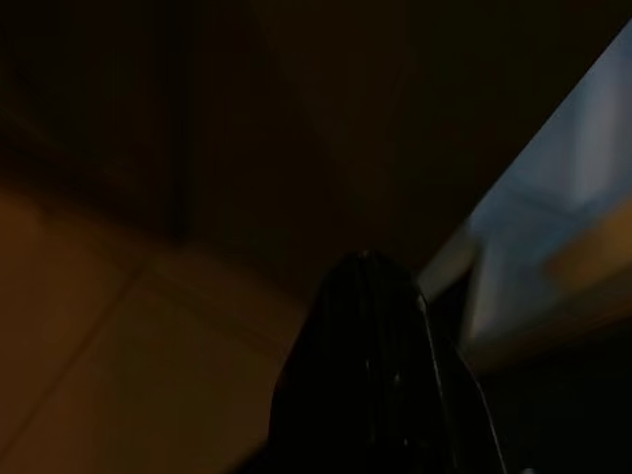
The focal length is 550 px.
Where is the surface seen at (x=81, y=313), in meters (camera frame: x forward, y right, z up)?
(0.793, -0.334, -0.109)

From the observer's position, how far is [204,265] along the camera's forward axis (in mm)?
819

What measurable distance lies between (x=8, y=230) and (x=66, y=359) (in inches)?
8.59

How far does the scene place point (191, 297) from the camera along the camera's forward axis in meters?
0.808

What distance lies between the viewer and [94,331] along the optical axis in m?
0.787

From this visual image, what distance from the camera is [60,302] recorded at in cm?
79.5

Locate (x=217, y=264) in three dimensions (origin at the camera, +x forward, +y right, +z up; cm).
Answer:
(81.7, -14.3, -4.0)

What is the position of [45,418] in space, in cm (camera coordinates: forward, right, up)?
(75.2, -36.3, -24.4)

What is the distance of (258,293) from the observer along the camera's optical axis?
81.2 cm

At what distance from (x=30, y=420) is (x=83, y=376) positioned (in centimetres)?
8.5

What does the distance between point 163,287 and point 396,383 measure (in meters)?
0.772

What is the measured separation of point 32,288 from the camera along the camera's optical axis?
80.0 cm

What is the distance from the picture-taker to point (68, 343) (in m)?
0.781

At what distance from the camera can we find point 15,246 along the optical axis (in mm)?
816

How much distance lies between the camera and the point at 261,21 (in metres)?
0.263
